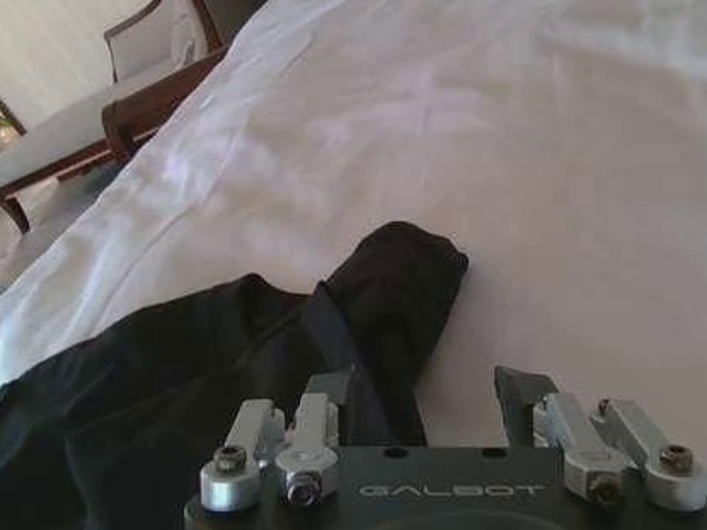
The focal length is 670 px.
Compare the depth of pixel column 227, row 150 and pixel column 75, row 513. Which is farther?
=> pixel column 227, row 150
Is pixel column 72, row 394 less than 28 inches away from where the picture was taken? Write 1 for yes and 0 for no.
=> 1
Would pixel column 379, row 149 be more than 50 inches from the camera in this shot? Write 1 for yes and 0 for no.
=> 0
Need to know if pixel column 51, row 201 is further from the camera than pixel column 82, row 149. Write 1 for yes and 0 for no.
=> 1
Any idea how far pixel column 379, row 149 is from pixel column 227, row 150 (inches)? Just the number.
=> 8.9
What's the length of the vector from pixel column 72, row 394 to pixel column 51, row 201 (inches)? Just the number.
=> 157.1
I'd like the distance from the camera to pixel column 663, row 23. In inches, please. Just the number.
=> 16.8
